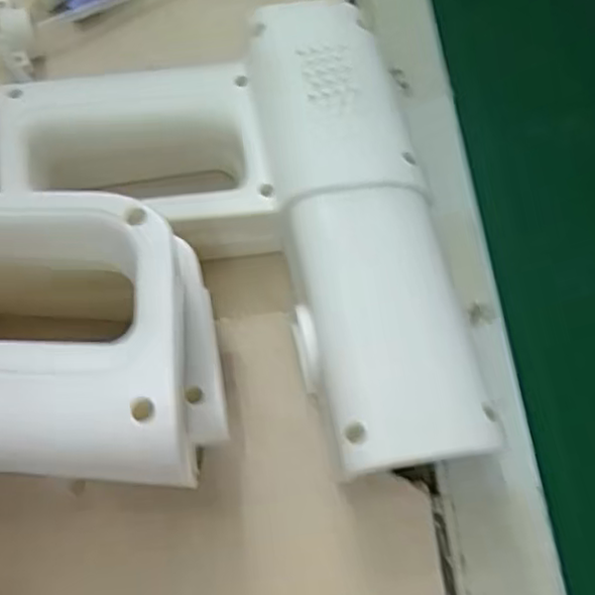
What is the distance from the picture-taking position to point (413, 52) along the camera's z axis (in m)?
0.363

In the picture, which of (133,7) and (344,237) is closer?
(344,237)

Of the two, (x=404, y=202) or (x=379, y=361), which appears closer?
(x=404, y=202)

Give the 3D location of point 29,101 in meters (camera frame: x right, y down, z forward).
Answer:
(-0.121, -0.089, 0.291)

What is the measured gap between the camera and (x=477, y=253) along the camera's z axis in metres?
0.322

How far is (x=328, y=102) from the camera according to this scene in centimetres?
28.3

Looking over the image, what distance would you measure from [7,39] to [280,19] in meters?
0.157

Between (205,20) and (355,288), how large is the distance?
19.9 centimetres

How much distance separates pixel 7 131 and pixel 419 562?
25.2 cm

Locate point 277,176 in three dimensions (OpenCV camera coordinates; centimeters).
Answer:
(-0.9, -5.2, 28.5)

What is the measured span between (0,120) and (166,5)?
14.2 centimetres

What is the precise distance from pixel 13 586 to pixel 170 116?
0.207 meters

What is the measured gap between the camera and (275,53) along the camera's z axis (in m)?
0.301

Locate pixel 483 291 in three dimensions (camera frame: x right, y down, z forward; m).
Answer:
(0.082, -0.004, 0.318)

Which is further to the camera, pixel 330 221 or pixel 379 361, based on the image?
pixel 379 361

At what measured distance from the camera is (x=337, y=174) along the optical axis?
0.273 meters

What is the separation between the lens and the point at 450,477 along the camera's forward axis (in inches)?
11.62

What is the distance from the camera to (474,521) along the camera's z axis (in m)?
0.292

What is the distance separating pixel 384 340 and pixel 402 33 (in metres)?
0.171

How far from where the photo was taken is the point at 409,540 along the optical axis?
0.289 metres

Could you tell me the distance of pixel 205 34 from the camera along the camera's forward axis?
15.43 inches
